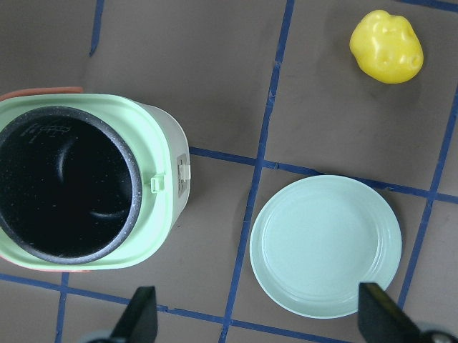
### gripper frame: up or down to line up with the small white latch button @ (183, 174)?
up

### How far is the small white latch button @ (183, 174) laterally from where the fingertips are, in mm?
65 to the left

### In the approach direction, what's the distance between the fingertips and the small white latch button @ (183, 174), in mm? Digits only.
210

